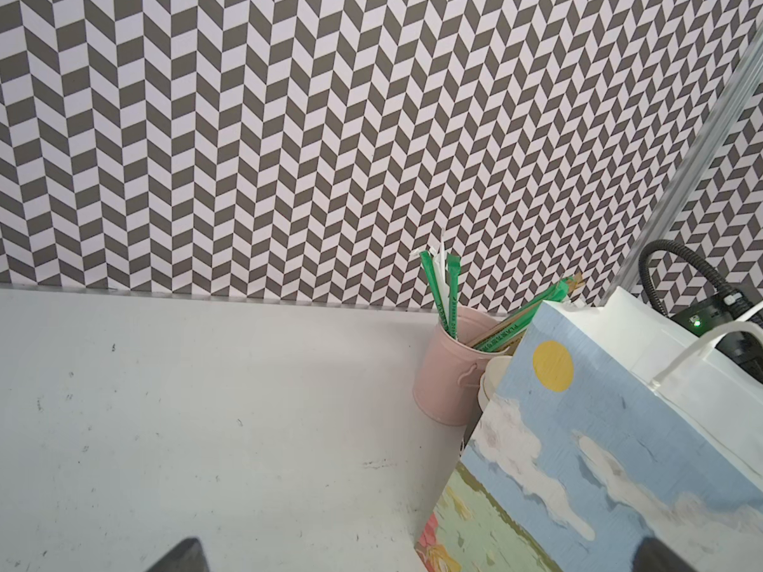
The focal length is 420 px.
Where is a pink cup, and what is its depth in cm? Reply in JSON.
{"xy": [450, 372], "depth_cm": 52.7}
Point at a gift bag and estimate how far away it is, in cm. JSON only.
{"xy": [599, 546], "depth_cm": 25.8}
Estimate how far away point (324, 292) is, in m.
0.70
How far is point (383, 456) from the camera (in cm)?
48.0
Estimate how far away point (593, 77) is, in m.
0.67
